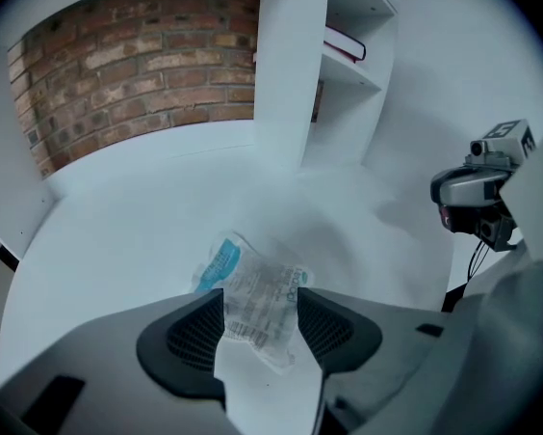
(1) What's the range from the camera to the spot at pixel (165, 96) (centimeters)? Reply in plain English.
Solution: The camera is 28.1cm from the spot at pixel (165, 96).
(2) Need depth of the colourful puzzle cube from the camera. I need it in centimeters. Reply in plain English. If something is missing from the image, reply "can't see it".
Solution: can't see it
